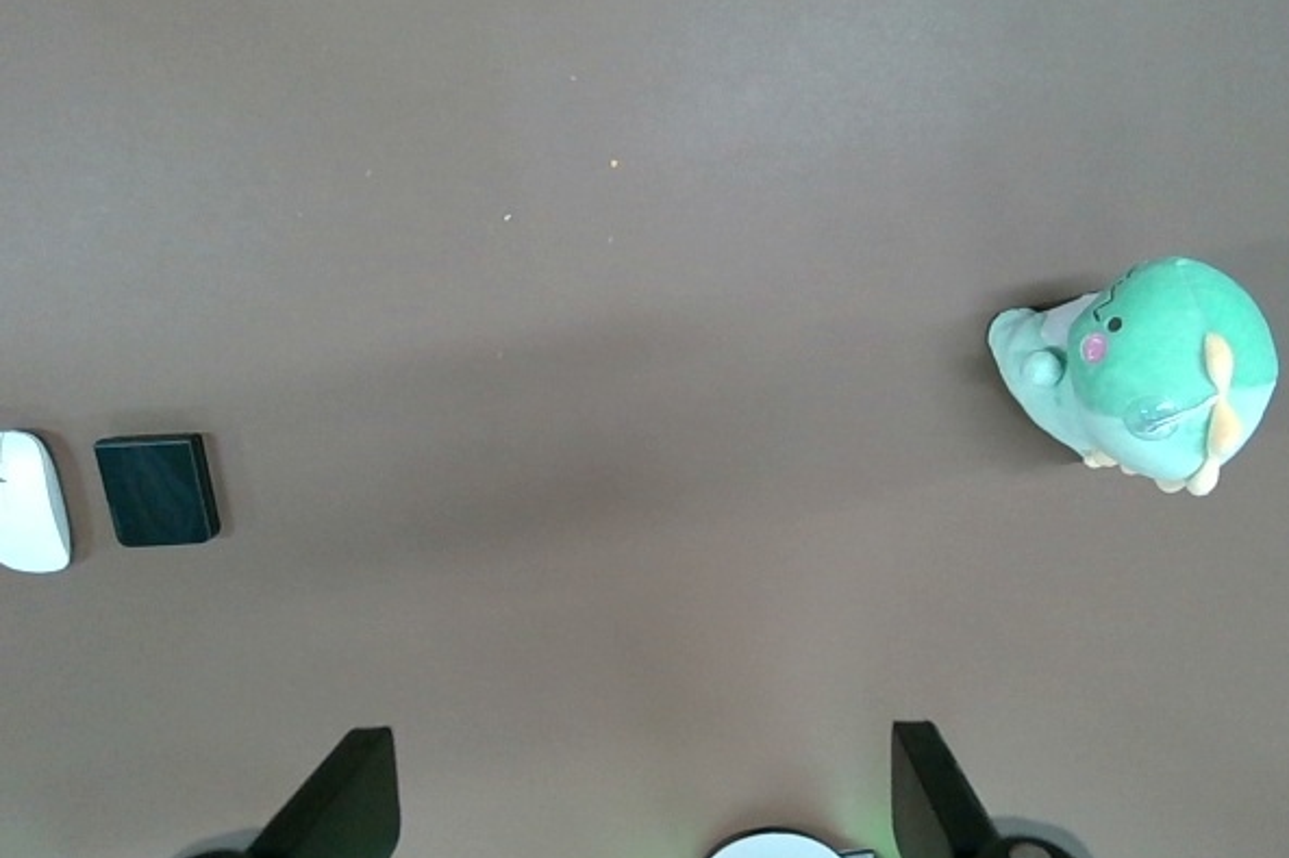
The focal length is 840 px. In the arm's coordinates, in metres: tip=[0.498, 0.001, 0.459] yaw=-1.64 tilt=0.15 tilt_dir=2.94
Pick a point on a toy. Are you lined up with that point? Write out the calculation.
Toy: at (1146, 374)
Going straight down, the gripper lands at: (692, 347)
Offset right in the image ≈ 0.245 m
Offset up in the image ≈ 0.012 m (measured parallel to the ground, though from here the point appears below the landing spot)
Image right, in the arm's axes = (cos(yaw), sin(yaw)) = (cos(-1.64), sin(-1.64)) = (-0.069, -0.998)
Image up, in the arm's axes = (-sin(yaw), cos(yaw)) = (0.998, -0.069)
Move = offset right * image right + offset up * image up = 0.245 * (-0.069, -0.998) + 0.012 * (0.998, -0.069) = (-0.005, -0.245) m
New position = tip + move = (0.498, 0.001) + (-0.005, -0.245) = (0.493, -0.244) m
Distance to move = sqrt((-0.005)^2 + (-0.245)^2) = 0.245 m
Lined up (within 0.02 m)? 0.245 >= 0.02, so no
